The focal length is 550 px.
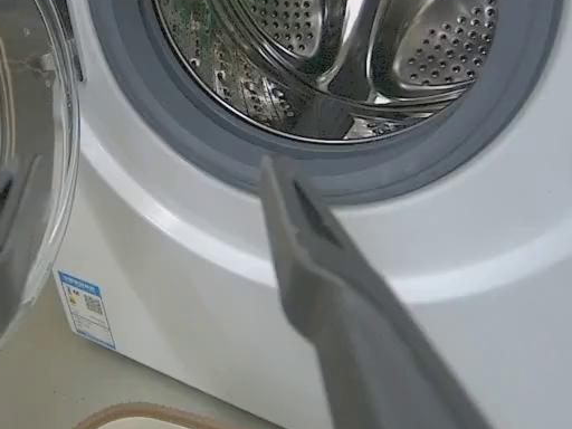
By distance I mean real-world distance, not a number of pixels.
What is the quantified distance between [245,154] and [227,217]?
0.205ft

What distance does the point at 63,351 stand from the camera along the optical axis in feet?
2.433

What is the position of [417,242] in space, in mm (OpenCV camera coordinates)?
(93, 19, 451)

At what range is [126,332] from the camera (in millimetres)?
664

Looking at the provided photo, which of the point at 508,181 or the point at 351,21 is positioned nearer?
the point at 508,181

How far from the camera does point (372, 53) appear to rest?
0.763 meters

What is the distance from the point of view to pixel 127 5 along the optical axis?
0.451 meters

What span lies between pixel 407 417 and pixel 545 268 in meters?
0.363

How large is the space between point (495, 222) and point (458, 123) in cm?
7.6

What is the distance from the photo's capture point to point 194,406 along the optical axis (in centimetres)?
67.1

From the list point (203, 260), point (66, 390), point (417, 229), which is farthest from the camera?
point (66, 390)

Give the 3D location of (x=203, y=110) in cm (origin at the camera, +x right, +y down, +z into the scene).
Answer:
(-7.6, -10.0, 52.1)

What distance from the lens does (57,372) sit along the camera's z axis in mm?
714

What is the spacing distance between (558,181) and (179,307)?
36.1 centimetres

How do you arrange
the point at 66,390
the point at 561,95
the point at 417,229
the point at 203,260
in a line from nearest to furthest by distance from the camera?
1. the point at 561,95
2. the point at 417,229
3. the point at 203,260
4. the point at 66,390

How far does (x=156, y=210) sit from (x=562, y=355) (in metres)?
0.332

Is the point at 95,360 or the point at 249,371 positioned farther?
the point at 95,360

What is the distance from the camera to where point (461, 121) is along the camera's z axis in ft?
1.262

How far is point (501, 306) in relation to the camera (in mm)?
435

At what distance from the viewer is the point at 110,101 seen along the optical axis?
490 mm

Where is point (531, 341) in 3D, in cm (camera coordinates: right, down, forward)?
(16.2, 8.4, 44.3)

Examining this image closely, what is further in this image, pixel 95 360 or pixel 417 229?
pixel 95 360

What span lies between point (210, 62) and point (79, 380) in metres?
0.452
